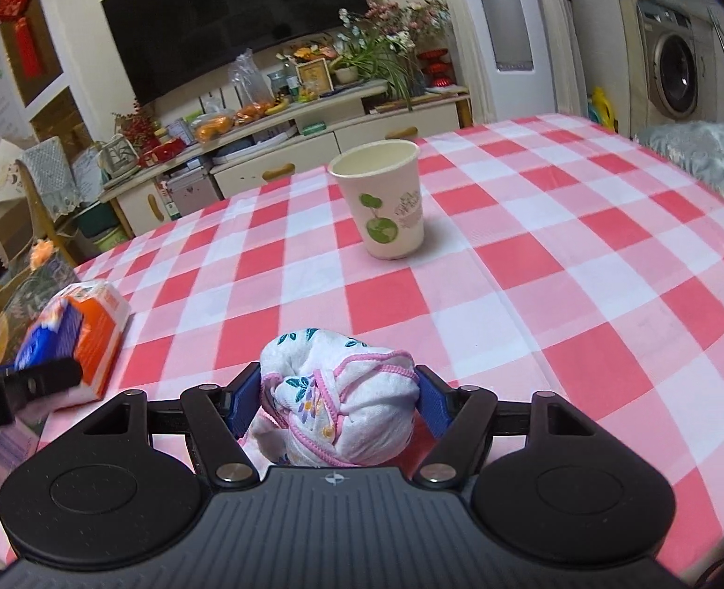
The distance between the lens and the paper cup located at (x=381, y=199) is 8.9 inches.
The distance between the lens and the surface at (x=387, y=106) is 47.1 inches.
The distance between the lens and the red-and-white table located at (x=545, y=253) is 8.7 inches.
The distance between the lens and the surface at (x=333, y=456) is 4.1 inches.
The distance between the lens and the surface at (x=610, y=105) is 45.0 inches.
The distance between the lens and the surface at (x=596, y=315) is 6.7 inches.
